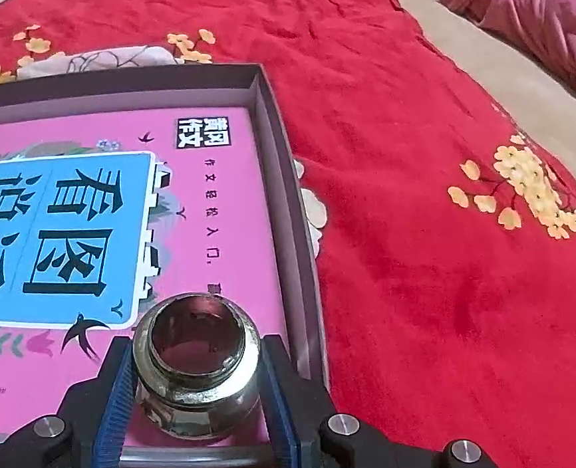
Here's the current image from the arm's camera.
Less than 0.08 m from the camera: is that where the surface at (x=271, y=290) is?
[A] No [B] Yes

A

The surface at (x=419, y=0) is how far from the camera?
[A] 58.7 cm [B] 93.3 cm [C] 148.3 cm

A

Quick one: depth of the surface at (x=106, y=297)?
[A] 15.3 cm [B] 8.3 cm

A

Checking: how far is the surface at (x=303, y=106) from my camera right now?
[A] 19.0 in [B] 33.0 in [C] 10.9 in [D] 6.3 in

C

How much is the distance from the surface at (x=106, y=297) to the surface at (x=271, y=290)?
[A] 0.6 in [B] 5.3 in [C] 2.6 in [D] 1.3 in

C

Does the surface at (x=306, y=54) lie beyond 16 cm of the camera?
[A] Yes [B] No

A

